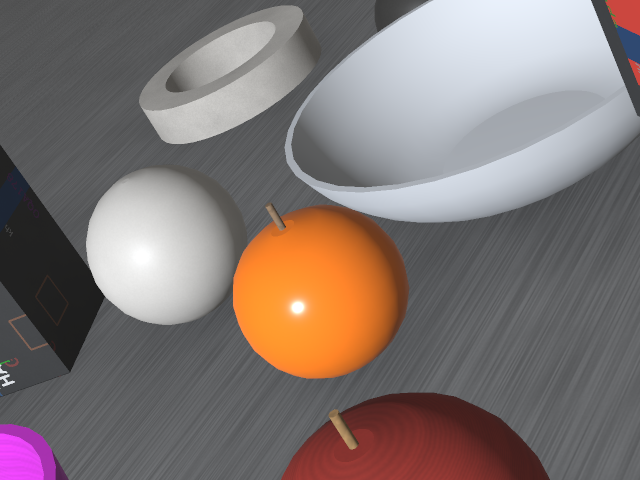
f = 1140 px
The range from the camera to the surface at (293, 440) is 15.1 inches.
The ball @ (166, 244) lies at a distance from the surface at (537, 88) of about 7.0 inches.
Looking through the camera, the bowl @ (465, 111) is about 20.0 inches away.
From the camera's viewpoint, the closer of the surface at (205, 465) and the surface at (274, 148) is the surface at (205, 465).
For the surface at (537, 88) versus the surface at (471, 246), the deeper object is the surface at (537, 88).
Measured from the camera, the ball @ (166, 244) is 17.5 inches away.
The photo places the surface at (556, 14) at a depth of 19.9 inches.
Relative to the camera, the surface at (458, 165) sits at a depth of 18.7 inches.
